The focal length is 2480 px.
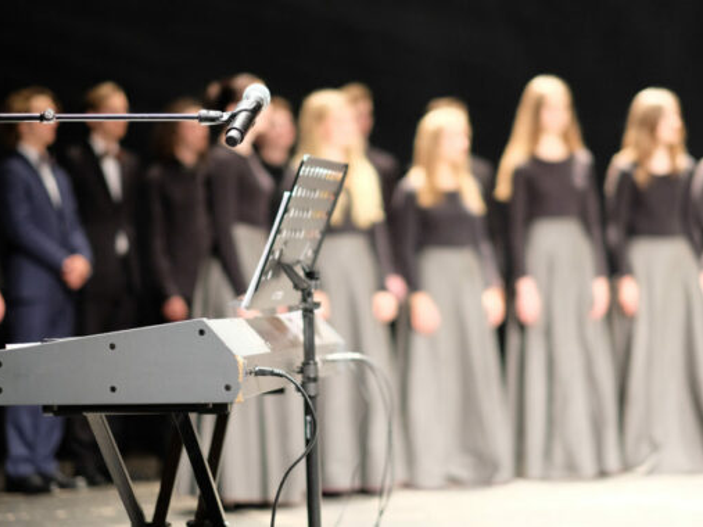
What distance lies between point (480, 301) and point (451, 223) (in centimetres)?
39

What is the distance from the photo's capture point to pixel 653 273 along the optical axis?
1174 cm

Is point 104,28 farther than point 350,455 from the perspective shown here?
Yes

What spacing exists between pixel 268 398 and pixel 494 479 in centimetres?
135

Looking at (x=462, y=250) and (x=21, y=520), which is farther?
(x=462, y=250)

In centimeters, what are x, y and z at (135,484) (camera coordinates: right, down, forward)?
(-102, 104, 1166)

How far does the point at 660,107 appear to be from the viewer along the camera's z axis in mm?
11752

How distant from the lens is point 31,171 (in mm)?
11437

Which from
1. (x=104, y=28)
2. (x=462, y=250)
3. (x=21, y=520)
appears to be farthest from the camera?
(x=104, y=28)

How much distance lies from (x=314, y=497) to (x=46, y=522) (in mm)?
3429

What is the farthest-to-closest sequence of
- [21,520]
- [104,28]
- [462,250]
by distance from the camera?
[104,28]
[462,250]
[21,520]

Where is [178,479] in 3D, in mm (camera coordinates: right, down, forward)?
(-734, 914, 10500)

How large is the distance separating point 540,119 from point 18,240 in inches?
98.4

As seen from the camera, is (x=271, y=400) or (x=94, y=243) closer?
(x=271, y=400)

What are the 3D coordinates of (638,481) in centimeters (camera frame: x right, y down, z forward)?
(127, 97, 1096)

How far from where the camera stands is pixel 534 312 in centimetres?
1144

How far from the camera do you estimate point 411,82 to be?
45.7ft

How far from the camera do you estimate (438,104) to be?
1264 centimetres

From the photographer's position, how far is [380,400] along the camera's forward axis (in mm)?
10937

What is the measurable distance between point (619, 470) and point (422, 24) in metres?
3.58

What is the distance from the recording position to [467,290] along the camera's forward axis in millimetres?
11394

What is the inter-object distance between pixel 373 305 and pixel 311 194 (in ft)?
15.0

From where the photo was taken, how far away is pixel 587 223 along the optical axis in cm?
1158
